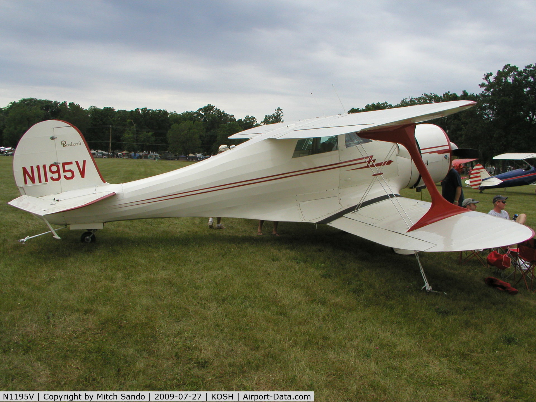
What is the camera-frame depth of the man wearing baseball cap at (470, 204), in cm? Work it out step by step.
Edges: (462, 201), (476, 206)
True span across the line of sight ≈ 27.4 cm
Span in pixels = sqrt((476 - 462)^2 + (206 - 201)^2) = 15 px
Focal length ≈ 340 px
Depth = focal length * true span / span in pixels = 340 * 27.4 / 15 = 621.1 cm
